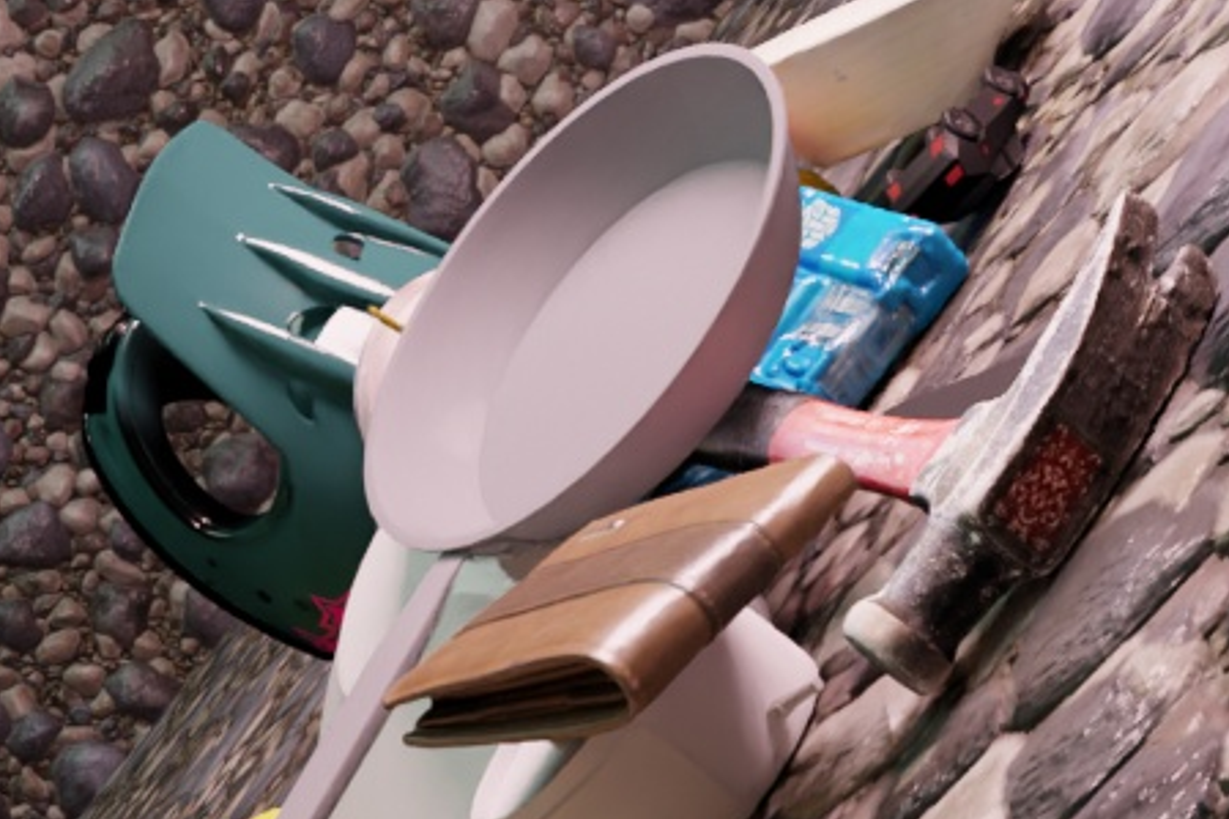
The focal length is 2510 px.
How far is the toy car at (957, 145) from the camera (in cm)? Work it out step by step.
Endpoints: (878, 205), (1025, 82)
Actual size ≈ 7.4 cm
Apparent size = √((1025 - 878)² + (205 - 82)²) = 192 px
Distance from the camera = focal length × actual size / apparent size = 2510 × 7.4 / 192 = 96.7 cm
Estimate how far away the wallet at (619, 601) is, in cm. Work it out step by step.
Endpoints: (463, 745), (811, 457)
Actual size ≈ 12.4 cm
Apparent size = √((811 - 463)² + (745 - 457)²) = 452 px
Distance from the camera = focal length × actual size / apparent size = 2510 × 12.4 / 452 = 68.9 cm
